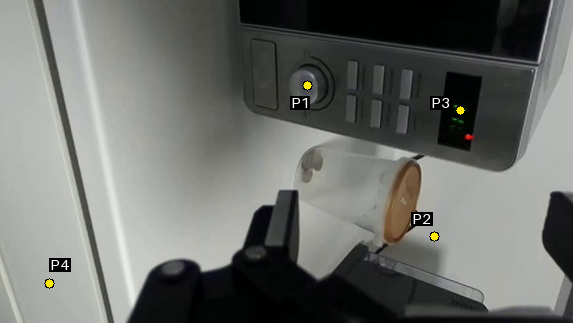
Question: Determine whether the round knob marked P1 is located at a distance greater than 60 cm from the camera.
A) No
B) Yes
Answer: A)

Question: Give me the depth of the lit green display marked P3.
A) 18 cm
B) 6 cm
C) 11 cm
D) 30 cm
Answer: D)

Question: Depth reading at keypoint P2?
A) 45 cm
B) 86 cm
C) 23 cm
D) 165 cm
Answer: B)

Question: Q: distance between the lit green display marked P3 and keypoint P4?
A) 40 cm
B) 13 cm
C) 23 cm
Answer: A)

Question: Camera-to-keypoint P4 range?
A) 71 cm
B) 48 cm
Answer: B)

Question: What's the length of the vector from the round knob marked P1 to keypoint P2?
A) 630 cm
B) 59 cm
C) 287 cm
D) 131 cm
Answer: B)

